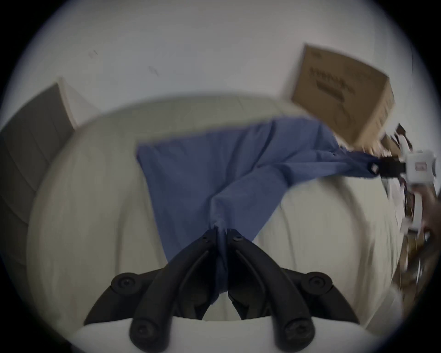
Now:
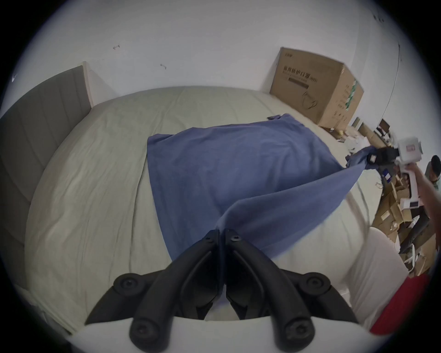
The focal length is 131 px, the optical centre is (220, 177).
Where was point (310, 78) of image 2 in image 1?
[346, 89]
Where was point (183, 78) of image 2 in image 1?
[181, 82]
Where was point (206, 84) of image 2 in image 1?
[211, 89]
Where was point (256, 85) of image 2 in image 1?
[274, 90]
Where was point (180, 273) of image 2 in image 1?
on the gripper
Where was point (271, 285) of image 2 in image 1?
on the gripper
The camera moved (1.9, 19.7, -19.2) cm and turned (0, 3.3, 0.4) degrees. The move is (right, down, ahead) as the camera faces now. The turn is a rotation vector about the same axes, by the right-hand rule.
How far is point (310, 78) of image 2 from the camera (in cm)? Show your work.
In image 1: (346, 89)
Lens distortion: too large to triangulate
Depth by eye ≈ 58.7 cm
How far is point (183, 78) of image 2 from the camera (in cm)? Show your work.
In image 1: (181, 82)
Lens distortion: too large to triangulate
Depth by eye ≈ 73.7 cm
